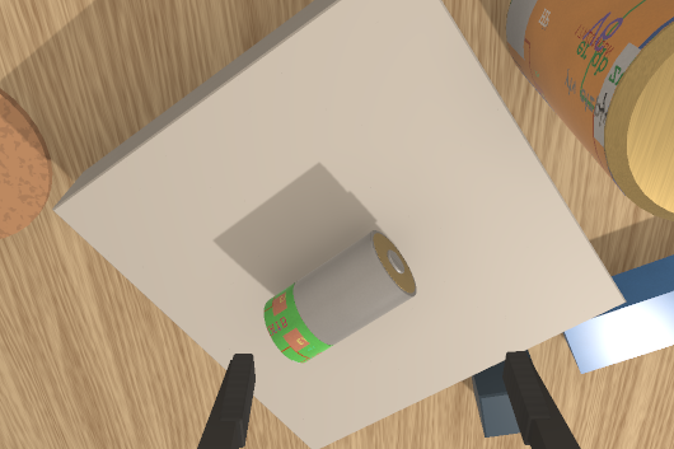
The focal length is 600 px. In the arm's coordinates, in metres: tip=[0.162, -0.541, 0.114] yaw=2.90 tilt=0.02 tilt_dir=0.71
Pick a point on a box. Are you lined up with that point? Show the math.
Box: at (331, 174)
Where the gripper would land: (366, 179)
Gap right in the picture ≈ -0.015 m
Gap up in the picture ≈ 0.002 m
Picture right, in the arm's axes = (cos(yaw), sin(yaw)) = (cos(2.90), sin(2.90)) = (-0.971, 0.239)
Picture up, in the arm's axes = (-sin(yaw), cos(yaw)) = (-0.239, -0.971)
Move = gap right × picture right + gap up × picture up = -0.015 × (-0.971, 0.239) + 0.002 × (-0.239, -0.971) = (0.014, -0.006) m
New position = tip + move = (0.162, -0.541) + (0.014, -0.006) = (0.176, -0.547) m
Distance to move = √(0.014² + (-0.006)²) = 0.015 m
Lined up (within 0.02 m)? 0.015 < 0.02, so yes
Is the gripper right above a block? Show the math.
Block: at (660, 309)
Where the gripper would land: (366, 179)
Gap right in the picture ≈ 0.152 m
Gap up in the picture ≈ -0.083 m
Picture right, in the arm's axes = (cos(yaw), sin(yaw)) = (cos(2.90), sin(2.90)) = (-0.971, 0.239)
Picture up, in the arm's axes = (-sin(yaw), cos(yaw)) = (-0.239, -0.971)
Move = gap right × picture right + gap up × picture up = 0.152 × (-0.971, 0.239) + (-0.083) × (-0.239, -0.971) = (-0.128, 0.117) m
New position = tip + move = (0.162, -0.541) + (-0.128, 0.117) = (0.034, -0.424) m
Distance to move = √((-0.128)² + 0.117²) = 0.173 m
Lined up (within 0.02 m)? 0.173 ≥ 0.02, so no
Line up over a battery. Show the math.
Battery: at (338, 298)
Where the gripper would land: (366, 179)
Gap right in the picture ≈ -0.012 m
Gap up in the picture ≈ -0.039 m
Picture right, in the arm's axes = (cos(yaw), sin(yaw)) = (cos(2.90), sin(2.90)) = (-0.971, 0.239)
Picture up, in the arm's axes = (-sin(yaw), cos(yaw)) = (-0.239, -0.971)
Move = gap right × picture right + gap up × picture up = -0.012 × (-0.971, 0.239) + (-0.039) × (-0.239, -0.971) = (0.021, 0.035) m
New position = tip + move = (0.162, -0.541) + (0.021, 0.035) = (0.183, -0.506) m
Distance to move = √(0.021² + 0.035²) = 0.041 m
Lined up already (within 0.02 m)? 0.041 ≥ 0.02, so no
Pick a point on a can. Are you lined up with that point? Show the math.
Can: at (642, 69)
Where the gripper would land: (366, 179)
Gap right in the picture ≈ 0.066 m
Gap up in the picture ≈ 0.073 m
Picture right, in the arm's axes = (cos(yaw), sin(yaw)) = (cos(2.90), sin(2.90)) = (-0.971, 0.239)
Picture up, in the arm's axes = (-sin(yaw), cos(yaw)) = (-0.239, -0.971)
Move = gap right × picture right + gap up × picture up = 0.066 × (-0.971, 0.239) + 0.073 × (-0.239, -0.971) = (-0.082, -0.055) m
New position = tip + move = (0.162, -0.541) + (-0.082, -0.055) = (0.080, -0.596) m
Distance to move = √((-0.082)² + (-0.055)²) = 0.099 m
Lined up (within 0.02 m)? 0.099 ≥ 0.02, so no
